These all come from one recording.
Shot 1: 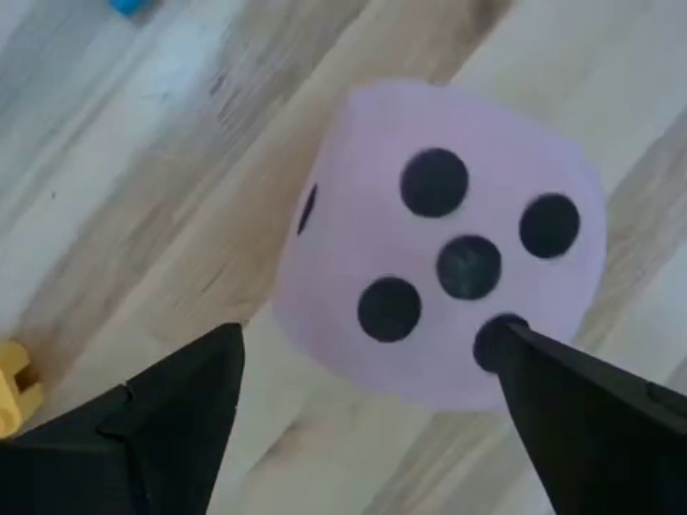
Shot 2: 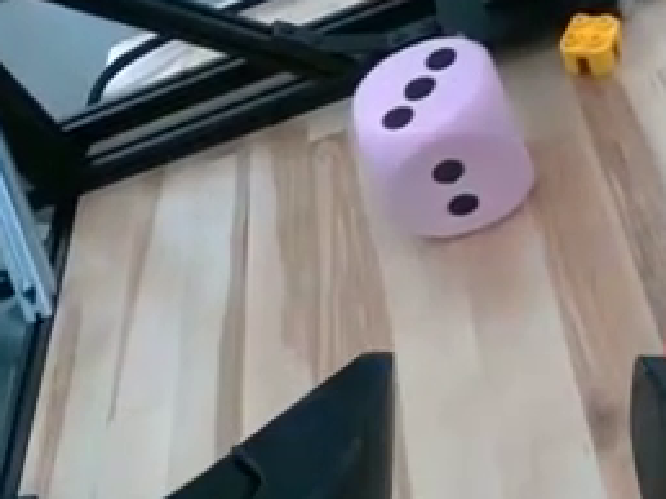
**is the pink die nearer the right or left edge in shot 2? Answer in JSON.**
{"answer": "right"}

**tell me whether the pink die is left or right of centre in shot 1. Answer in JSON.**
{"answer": "right"}

